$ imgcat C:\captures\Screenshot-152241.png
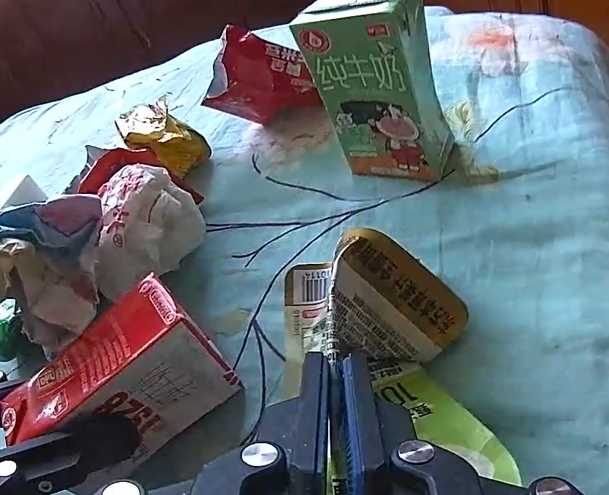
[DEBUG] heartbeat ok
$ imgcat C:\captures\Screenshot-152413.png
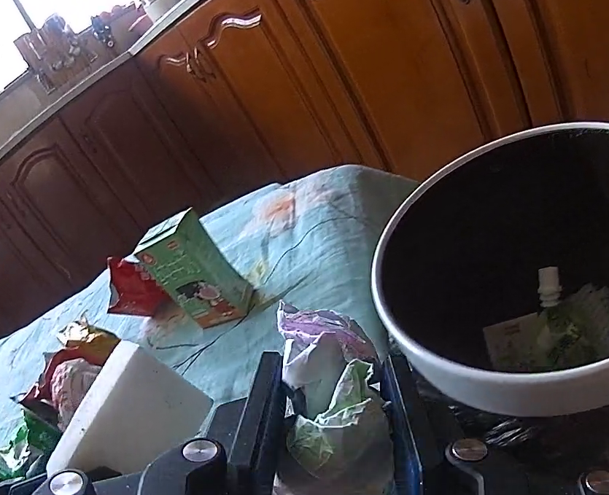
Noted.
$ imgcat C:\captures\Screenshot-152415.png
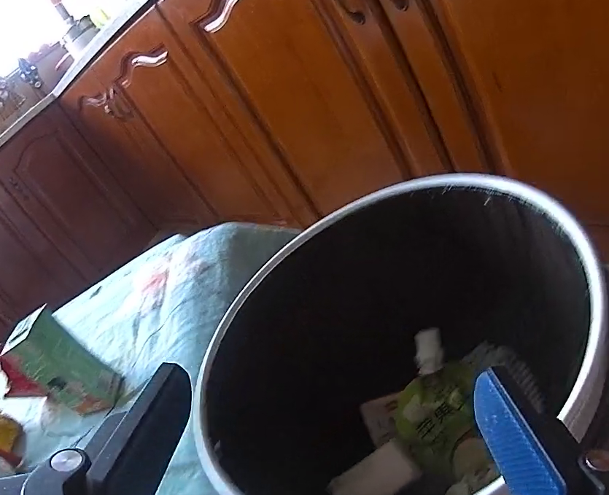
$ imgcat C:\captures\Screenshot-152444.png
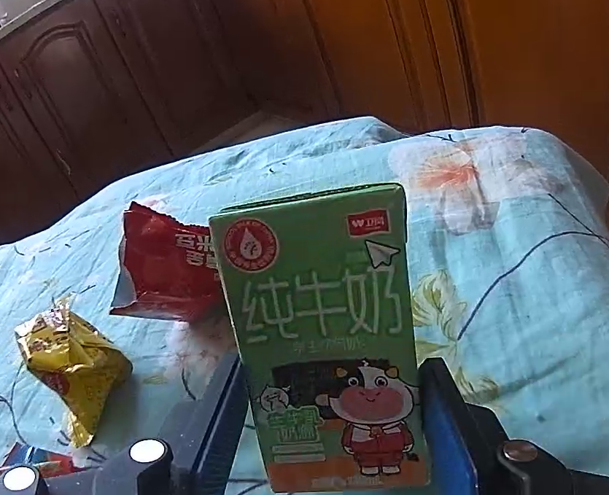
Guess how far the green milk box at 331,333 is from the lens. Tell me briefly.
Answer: Around 105 millimeters.
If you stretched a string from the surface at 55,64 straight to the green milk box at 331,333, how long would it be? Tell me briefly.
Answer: Roughly 1437 millimeters.
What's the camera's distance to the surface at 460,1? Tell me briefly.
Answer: Around 640 millimeters.
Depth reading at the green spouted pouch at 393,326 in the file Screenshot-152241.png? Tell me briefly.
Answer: 138 millimeters or so.
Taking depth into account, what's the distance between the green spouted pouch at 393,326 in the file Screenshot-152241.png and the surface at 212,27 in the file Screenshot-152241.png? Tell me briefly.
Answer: They're about 1517 millimeters apart.
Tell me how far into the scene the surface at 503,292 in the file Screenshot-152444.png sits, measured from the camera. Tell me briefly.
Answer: The camera is 173 millimeters from the surface at 503,292 in the file Screenshot-152444.png.
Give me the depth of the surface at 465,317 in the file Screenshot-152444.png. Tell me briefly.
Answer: 174 millimeters from the camera.
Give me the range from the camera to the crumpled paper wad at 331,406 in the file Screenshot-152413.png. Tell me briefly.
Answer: 106 millimeters from the camera.
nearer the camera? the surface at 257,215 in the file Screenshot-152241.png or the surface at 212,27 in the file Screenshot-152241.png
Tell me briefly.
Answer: That's the surface at 257,215 in the file Screenshot-152241.png.
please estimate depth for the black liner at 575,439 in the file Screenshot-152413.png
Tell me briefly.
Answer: Its depth is about 165 millimeters.
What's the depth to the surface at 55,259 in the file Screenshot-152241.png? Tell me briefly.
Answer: Estimated at 159 millimeters.
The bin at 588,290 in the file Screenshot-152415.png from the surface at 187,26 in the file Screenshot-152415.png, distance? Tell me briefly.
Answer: About 865 millimeters, straight-line.
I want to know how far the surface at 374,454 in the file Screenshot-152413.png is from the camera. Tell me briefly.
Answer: That's 97 millimeters.
